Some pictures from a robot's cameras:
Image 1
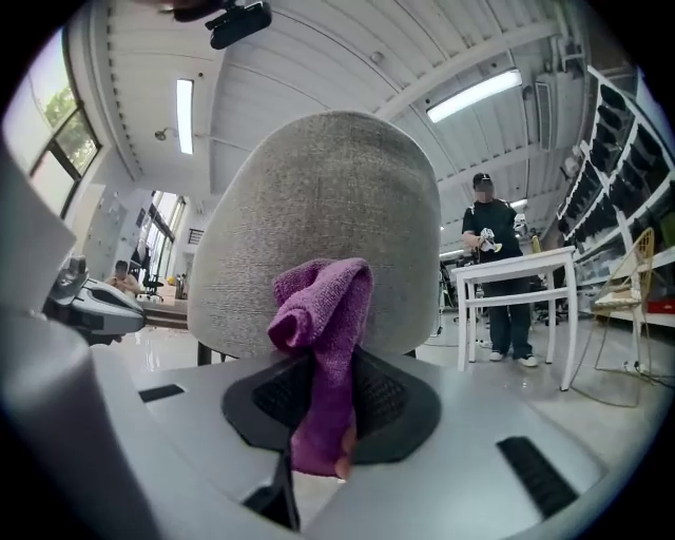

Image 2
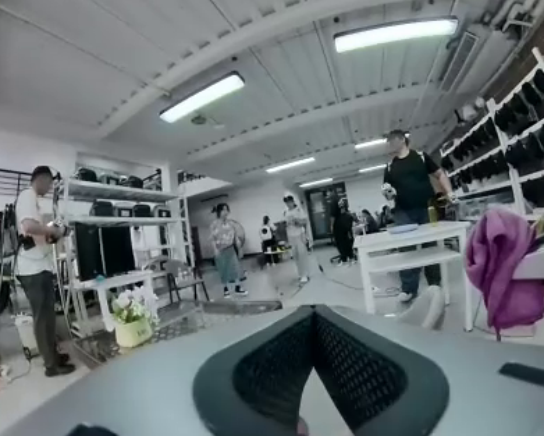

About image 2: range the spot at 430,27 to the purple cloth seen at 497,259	2.275 meters
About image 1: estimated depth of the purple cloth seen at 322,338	0.087 meters
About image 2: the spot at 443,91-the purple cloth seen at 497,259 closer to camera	the purple cloth seen at 497,259
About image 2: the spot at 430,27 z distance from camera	1.086 meters
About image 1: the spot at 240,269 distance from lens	0.134 meters
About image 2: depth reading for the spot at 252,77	2.349 meters
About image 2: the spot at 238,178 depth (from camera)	5.254 meters
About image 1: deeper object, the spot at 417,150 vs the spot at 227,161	the spot at 227,161
